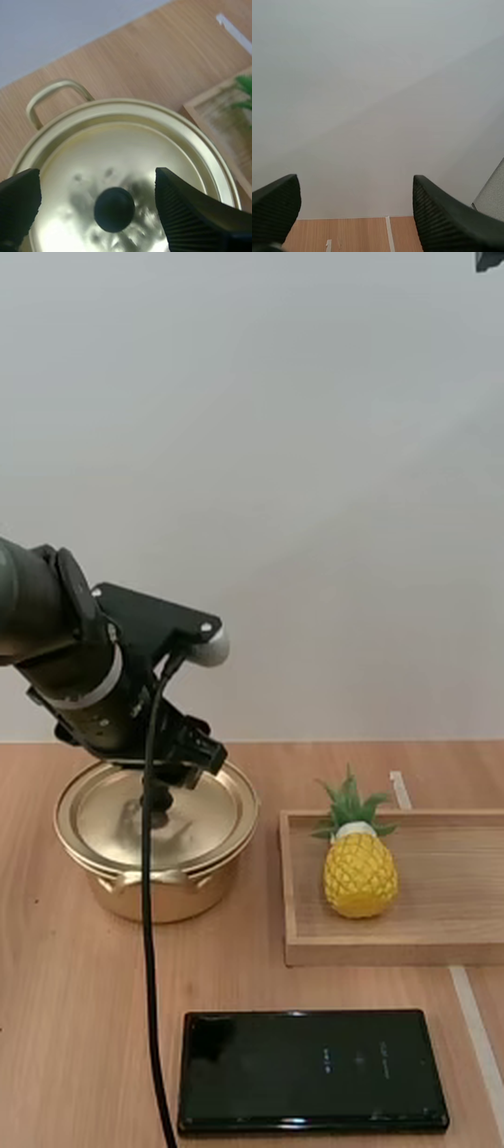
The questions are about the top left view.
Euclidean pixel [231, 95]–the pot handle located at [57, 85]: 195mm.
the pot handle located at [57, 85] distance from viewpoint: 159mm.
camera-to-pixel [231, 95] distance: 240mm.
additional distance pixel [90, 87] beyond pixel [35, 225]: 108mm.
